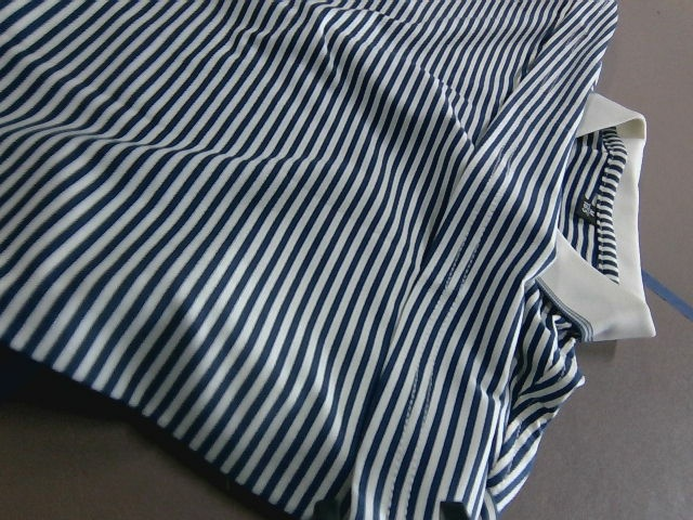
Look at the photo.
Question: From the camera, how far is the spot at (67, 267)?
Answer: 16.7 cm

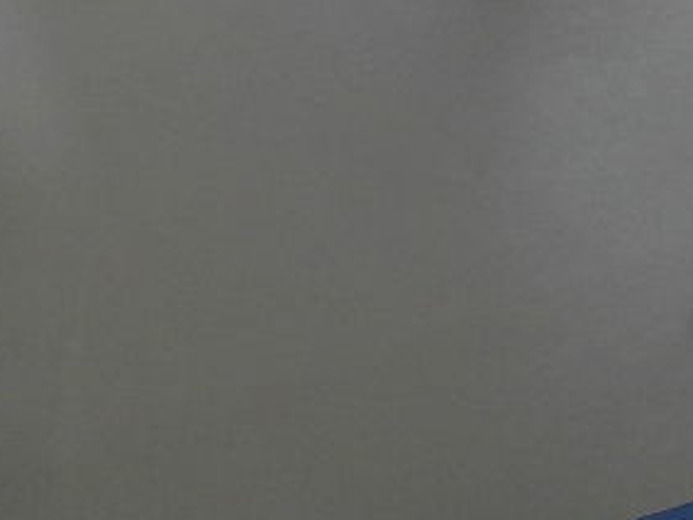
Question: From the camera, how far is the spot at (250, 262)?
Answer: 43.8 cm

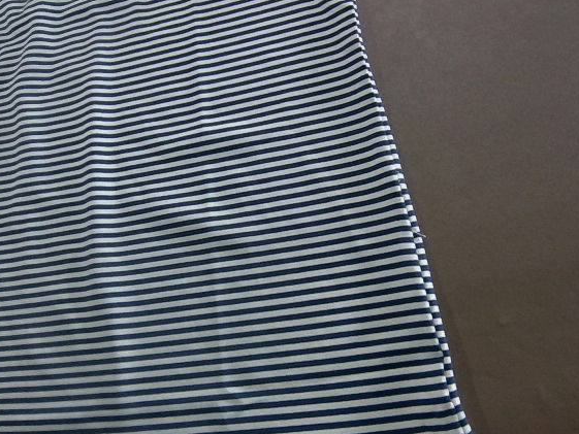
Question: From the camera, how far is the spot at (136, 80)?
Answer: 32.9 cm

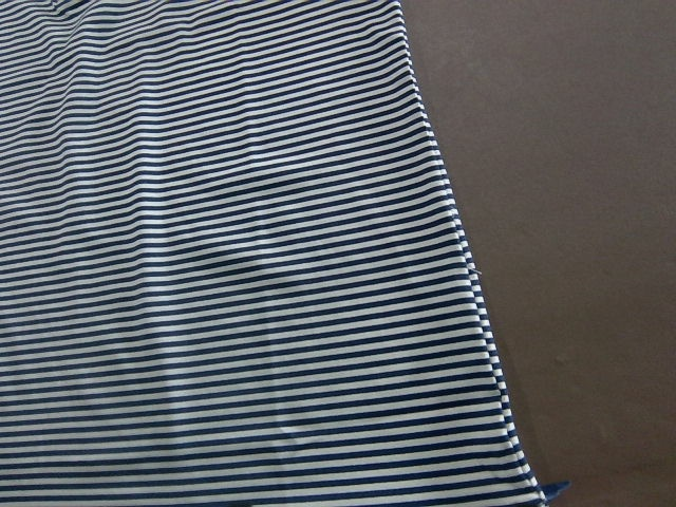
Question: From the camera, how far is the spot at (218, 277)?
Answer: 29.5 cm

